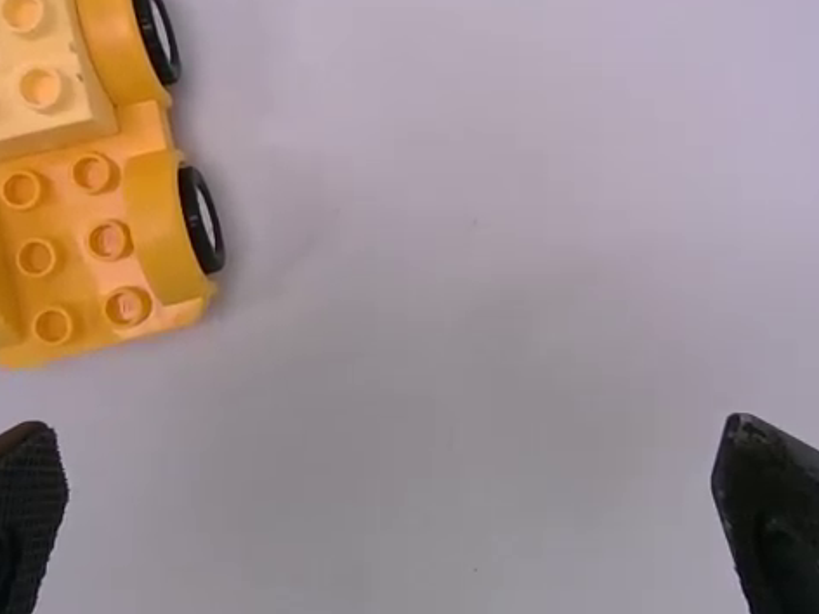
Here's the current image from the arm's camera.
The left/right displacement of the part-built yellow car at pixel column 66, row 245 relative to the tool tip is 7 centimetres to the left.
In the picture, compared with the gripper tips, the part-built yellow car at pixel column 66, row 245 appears higher.
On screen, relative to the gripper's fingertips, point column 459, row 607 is lower.
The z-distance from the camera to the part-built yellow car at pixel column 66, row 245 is 15 centimetres.
